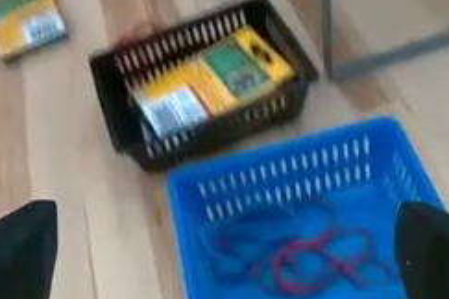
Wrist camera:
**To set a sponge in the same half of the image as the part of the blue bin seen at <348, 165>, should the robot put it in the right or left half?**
right

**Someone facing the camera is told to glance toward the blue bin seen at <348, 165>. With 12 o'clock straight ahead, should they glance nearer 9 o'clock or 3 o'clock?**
9 o'clock

